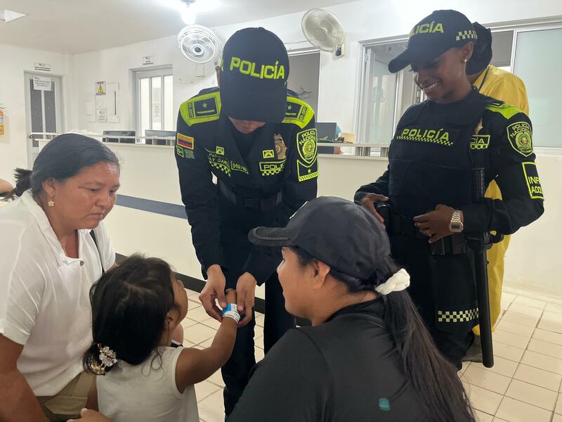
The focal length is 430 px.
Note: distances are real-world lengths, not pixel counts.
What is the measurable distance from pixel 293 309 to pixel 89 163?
2.35 ft

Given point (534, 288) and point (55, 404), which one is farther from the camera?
point (534, 288)

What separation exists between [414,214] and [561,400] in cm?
158

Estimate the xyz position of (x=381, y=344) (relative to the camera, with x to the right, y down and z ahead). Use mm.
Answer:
(173, 228, 734)

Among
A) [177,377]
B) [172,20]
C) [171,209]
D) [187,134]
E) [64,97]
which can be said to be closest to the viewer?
[177,377]

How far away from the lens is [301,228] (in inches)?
33.0

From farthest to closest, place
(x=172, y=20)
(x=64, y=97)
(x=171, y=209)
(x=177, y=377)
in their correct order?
1. (x=64, y=97)
2. (x=172, y=20)
3. (x=171, y=209)
4. (x=177, y=377)

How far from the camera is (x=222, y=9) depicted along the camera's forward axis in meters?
5.98

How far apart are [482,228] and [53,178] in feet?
3.98

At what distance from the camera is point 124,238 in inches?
153

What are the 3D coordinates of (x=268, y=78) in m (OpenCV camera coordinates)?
(-0.04, -0.36, 1.18)

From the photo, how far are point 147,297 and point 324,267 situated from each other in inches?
21.1

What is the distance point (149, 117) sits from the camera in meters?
8.40

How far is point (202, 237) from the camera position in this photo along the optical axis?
4.74 feet

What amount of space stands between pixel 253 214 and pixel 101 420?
2.41 ft

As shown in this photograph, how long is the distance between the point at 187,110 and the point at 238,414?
1.01 m

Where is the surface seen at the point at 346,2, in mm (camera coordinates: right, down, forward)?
(824, -2615, 5371)

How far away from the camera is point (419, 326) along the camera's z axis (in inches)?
32.0

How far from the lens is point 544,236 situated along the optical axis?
3.80m

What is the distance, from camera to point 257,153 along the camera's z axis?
135cm

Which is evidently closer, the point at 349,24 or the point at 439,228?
the point at 439,228

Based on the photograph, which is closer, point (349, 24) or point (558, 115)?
point (558, 115)

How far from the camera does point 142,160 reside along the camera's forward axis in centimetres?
362
